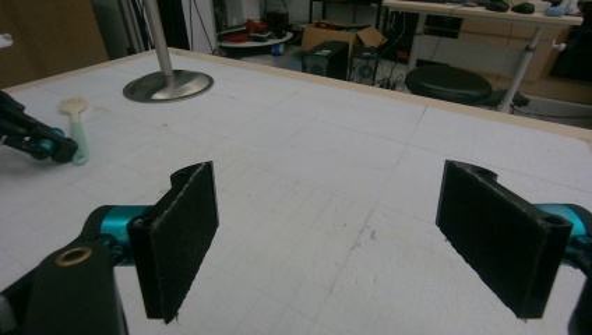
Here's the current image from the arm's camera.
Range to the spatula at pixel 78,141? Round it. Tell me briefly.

36 centimeters.

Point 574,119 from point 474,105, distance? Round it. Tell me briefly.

Estimated: 137 centimeters.

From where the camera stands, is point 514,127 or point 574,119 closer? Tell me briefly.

Closer: point 514,127

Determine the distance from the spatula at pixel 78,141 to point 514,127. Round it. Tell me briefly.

~56 centimeters

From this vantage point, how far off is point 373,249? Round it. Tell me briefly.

Approximately 24 centimeters.

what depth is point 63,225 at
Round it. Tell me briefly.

Around 26 centimeters.

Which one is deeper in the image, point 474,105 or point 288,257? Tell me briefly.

Point 474,105.

